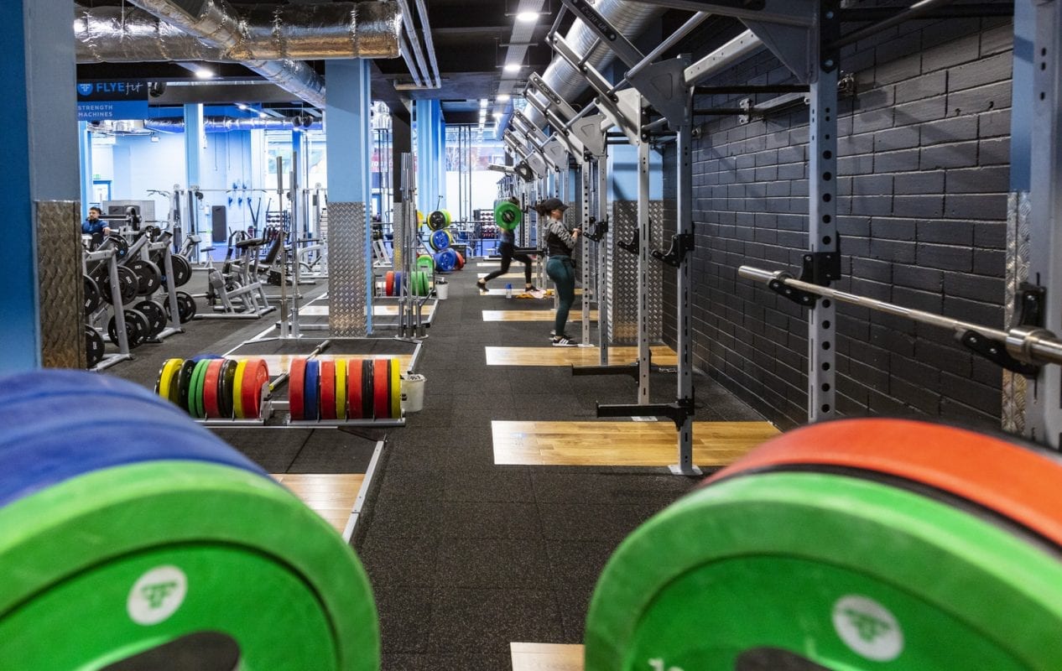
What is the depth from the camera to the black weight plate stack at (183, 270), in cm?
991.4
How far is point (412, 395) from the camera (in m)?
5.551
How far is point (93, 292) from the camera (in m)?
7.328
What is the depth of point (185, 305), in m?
10.055
